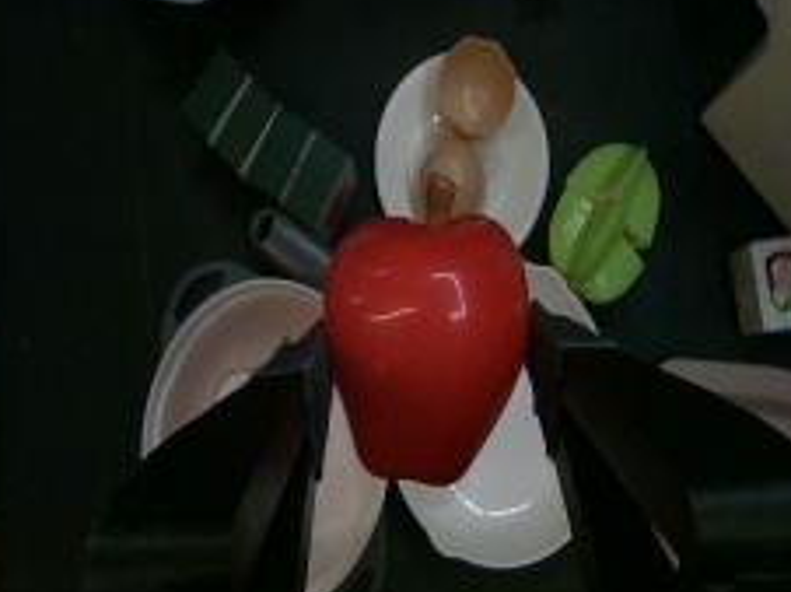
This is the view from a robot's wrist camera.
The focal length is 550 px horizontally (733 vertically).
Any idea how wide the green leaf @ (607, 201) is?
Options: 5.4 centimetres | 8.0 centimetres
5.4 centimetres

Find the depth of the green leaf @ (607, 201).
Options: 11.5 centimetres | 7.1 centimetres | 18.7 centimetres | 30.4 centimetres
30.4 centimetres

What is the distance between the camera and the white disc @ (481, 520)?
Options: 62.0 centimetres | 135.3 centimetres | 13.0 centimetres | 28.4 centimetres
28.4 centimetres

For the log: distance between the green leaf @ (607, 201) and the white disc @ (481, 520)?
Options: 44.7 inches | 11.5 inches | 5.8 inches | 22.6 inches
5.8 inches

